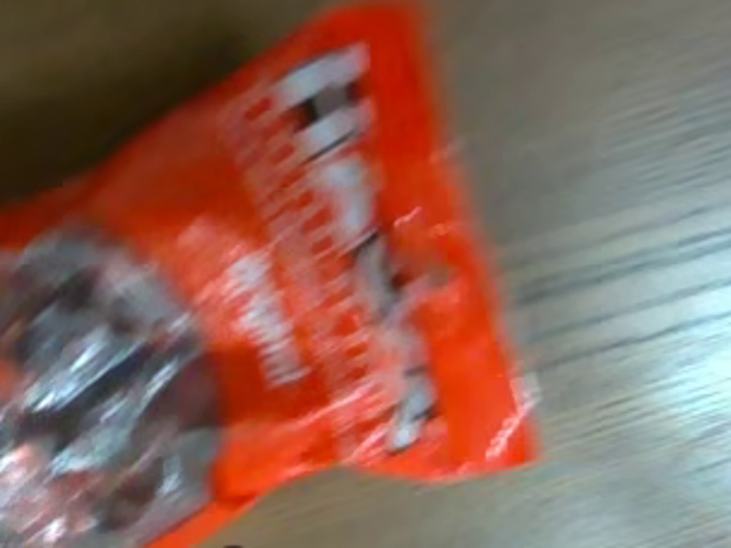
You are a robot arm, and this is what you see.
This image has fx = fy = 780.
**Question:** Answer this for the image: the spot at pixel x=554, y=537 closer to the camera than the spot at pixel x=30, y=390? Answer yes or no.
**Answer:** No.

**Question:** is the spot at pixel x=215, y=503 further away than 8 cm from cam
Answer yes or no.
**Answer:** Yes.

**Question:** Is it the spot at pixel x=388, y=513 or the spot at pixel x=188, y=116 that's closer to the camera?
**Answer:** The spot at pixel x=188, y=116.

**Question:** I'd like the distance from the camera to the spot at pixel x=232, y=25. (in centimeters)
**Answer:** About 17.2 cm.

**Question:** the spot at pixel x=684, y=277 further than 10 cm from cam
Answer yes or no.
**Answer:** Yes.

